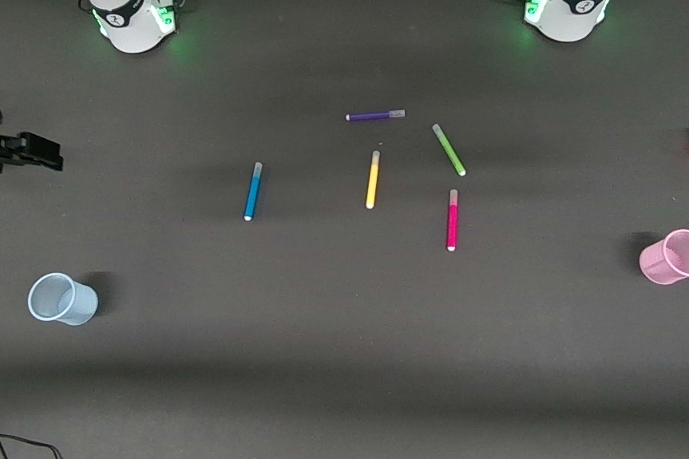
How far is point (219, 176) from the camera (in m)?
1.15
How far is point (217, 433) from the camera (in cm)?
96.7
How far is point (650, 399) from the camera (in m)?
0.95
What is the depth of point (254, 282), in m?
1.06
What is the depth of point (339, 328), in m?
1.02
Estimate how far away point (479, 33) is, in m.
1.24
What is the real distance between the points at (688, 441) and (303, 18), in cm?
117.2
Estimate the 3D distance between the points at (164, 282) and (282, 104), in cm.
47.1
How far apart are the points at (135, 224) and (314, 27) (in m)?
0.62
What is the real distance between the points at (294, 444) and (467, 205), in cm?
57.8
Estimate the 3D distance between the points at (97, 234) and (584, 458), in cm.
104.0
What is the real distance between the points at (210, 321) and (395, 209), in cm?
44.1
